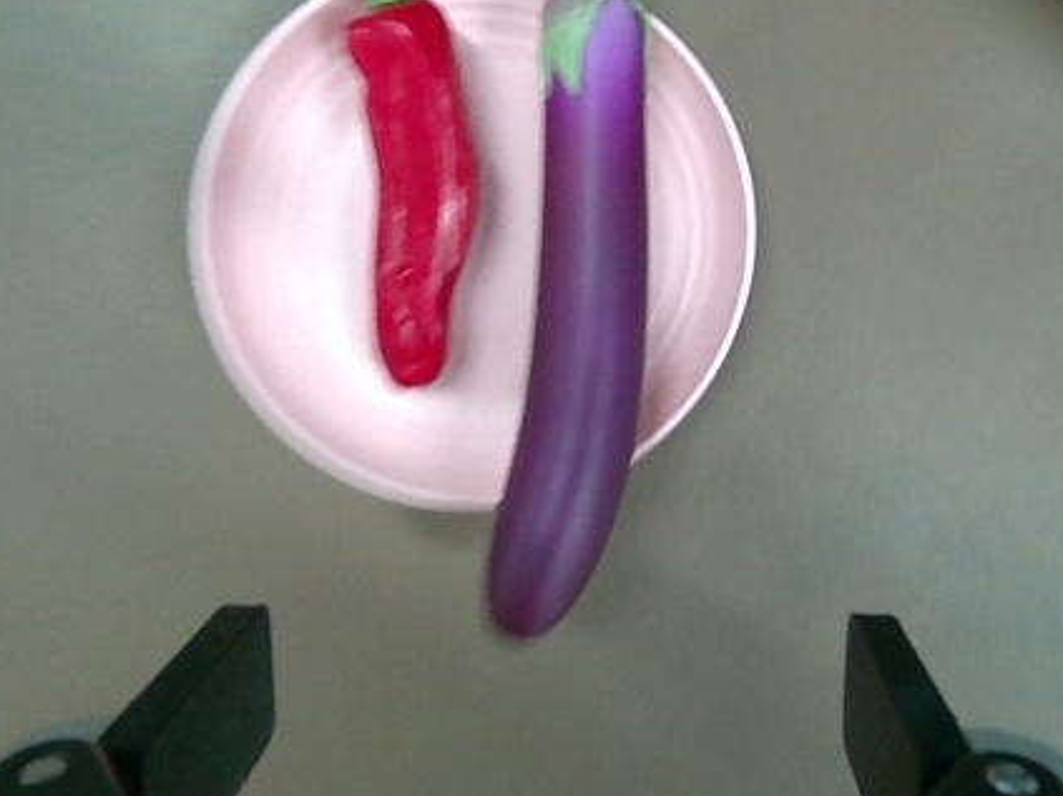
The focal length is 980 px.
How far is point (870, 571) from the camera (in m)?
0.400
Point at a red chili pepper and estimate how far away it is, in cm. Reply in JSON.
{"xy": [398, 43], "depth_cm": 32.1}
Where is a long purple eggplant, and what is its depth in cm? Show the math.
Position in the image: (581, 400)
Edge pixels: (542, 260), (647, 270)
Apparent size = sqrt((647 - 542)^2 + (270 - 260)^2) = 105 px
Real size ≈ 3.4 cm
Depth = focal length * real size / apparent size = 980 * 3.4 / 105 = 31.7 cm
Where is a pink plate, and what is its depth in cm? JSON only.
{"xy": [287, 187], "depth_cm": 35.5}
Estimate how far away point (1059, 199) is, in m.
0.401
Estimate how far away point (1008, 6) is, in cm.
39.3
